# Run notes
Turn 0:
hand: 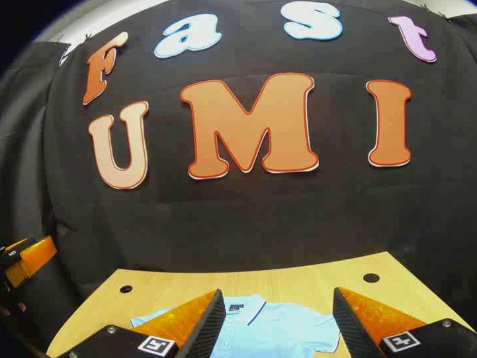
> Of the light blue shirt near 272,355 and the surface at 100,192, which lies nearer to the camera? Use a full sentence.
Between the light blue shirt near 272,355 and the surface at 100,192, the lens is nearest to the light blue shirt near 272,355.
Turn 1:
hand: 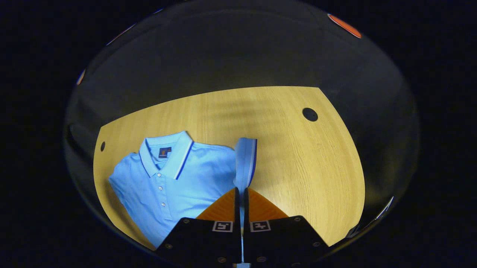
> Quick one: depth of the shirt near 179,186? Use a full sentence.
Seen from the camera, the shirt near 179,186 lies at a depth of 214 millimetres.
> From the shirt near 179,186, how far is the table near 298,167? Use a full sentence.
distance from the shirt near 179,186 to the table near 298,167 is roughly 269 millimetres
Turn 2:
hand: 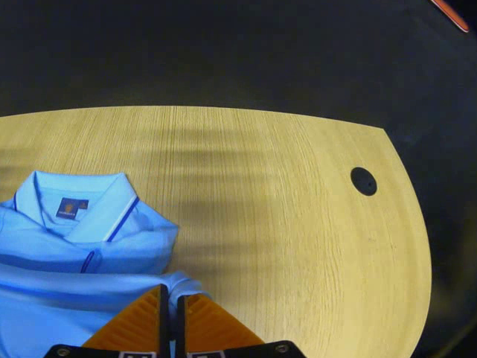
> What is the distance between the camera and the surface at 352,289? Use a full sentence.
The camera sees the surface at 352,289 at a depth of 258 millimetres.
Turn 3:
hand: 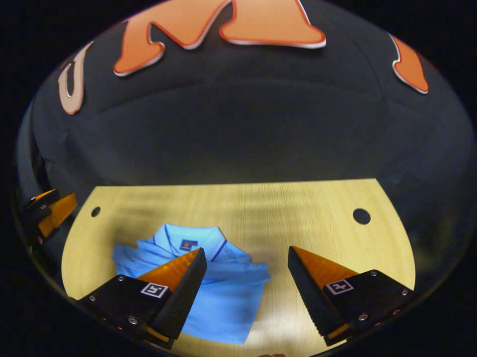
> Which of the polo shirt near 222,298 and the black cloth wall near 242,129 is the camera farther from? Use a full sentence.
Checking the polo shirt near 222,298 against the black cloth wall near 242,129, the farther from the camera turns out to be the black cloth wall.
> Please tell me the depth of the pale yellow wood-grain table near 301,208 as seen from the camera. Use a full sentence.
The z-distance from the camera to the pale yellow wood-grain table near 301,208 is 357 millimetres.
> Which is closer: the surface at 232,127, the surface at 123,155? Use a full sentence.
Out of the surface at 232,127 and the surface at 123,155, closest to the camera is the surface at 232,127.
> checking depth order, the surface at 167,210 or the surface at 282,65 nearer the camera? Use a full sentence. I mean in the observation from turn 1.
In the comparison between the surface at 167,210 and the surface at 282,65, the closer to the camera is the surface at 167,210.
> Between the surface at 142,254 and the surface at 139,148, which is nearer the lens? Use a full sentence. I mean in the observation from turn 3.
In the comparison between the surface at 139,148 and the surface at 142,254, the closer to the camera is the surface at 142,254.
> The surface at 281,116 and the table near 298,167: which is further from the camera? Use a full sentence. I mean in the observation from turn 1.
Seen from the camera, of the surface at 281,116 and the table near 298,167 the further one is the surface at 281,116.
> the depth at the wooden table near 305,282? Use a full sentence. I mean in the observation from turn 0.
The estimated depth of the wooden table near 305,282 from the camera is 544 millimetres.
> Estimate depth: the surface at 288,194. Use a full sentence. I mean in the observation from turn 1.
The estimated depth of the surface at 288,194 from the camera is 214 millimetres.
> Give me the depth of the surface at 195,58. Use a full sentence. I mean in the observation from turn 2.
The z-distance from the camera to the surface at 195,58 is 275 millimetres.
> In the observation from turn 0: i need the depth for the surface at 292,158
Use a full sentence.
The surface at 292,158 appears at a camera distance of 533 millimetres.
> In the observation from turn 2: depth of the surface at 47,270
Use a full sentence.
In camera coordinates, the surface at 47,270 has a depth of 173 millimetres.
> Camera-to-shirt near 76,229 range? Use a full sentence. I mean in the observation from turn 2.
The shirt near 76,229 has a depth from the camera of 214 millimetres.
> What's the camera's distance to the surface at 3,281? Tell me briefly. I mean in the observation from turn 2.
The surface at 3,281 is at a depth of 107 millimetres.
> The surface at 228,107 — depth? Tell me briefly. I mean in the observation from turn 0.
The depth of the surface at 228,107 is 517 millimetres.
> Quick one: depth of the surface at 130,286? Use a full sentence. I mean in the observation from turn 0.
The distance between the lens and the surface at 130,286 is 592 millimetres.
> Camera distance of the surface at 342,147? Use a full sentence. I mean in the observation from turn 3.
The z-distance from the camera to the surface at 342,147 is 301 millimetres.
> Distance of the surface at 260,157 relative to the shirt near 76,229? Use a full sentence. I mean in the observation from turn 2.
Measured point to point, the shirt near 76,229 and the surface at 260,157 are 272 millimetres apart.
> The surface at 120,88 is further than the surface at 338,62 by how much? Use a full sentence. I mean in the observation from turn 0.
The additional distance from the camera to the surface at 120,88, beyond the surface at 338,62, is 78 millimetres.
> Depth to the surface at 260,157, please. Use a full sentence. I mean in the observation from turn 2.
The picture puts the surface at 260,157 at a depth of 354 millimetres.
